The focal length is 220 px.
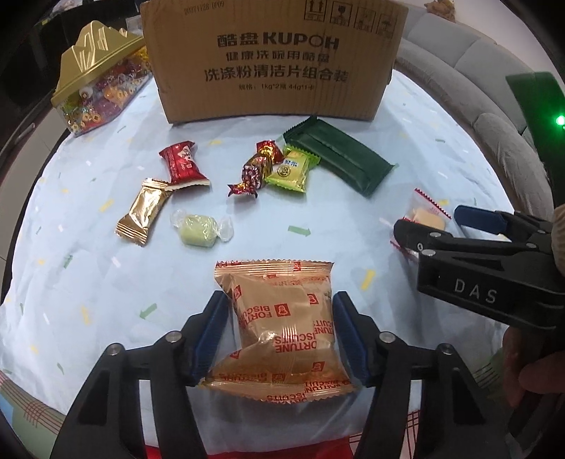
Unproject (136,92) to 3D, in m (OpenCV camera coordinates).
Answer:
(-0.254, -0.262, 0.254)

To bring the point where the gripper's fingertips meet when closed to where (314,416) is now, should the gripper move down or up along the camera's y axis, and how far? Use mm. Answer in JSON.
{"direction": "down", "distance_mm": 65}

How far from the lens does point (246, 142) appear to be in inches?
7.08

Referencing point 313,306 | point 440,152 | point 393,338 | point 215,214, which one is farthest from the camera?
point 440,152

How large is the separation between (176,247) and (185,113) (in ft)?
0.48

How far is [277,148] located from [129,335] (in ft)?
0.57

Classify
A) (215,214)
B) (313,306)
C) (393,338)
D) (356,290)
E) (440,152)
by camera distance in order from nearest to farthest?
(393,338) → (313,306) → (356,290) → (215,214) → (440,152)

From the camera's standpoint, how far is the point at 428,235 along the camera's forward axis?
0.334 feet

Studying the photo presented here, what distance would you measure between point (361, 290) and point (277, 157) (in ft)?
0.37

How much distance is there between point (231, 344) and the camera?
0.11m

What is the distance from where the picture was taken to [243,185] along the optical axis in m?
0.14

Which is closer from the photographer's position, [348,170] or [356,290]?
[356,290]

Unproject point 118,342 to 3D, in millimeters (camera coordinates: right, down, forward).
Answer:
(-108, 68, 103)

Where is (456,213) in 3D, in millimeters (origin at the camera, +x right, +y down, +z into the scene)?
(163, -24, 151)

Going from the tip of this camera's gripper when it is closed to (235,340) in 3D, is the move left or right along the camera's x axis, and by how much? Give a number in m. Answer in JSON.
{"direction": "left", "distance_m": 0.024}

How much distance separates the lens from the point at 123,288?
0.393 ft

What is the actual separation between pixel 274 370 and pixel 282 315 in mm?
23

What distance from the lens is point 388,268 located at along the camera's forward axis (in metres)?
0.13

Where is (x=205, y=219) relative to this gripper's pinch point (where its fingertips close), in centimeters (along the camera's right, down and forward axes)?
(-4.8, -4.8, 0.5)

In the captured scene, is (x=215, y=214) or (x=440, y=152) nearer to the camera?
(x=215, y=214)

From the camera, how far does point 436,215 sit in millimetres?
147

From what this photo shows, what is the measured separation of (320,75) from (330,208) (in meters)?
0.13

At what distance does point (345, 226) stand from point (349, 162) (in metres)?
0.06

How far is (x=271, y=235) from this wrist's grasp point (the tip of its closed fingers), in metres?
0.04

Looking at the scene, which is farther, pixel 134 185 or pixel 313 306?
pixel 134 185

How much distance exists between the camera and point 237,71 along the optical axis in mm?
148

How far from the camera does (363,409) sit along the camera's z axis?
0.302 feet
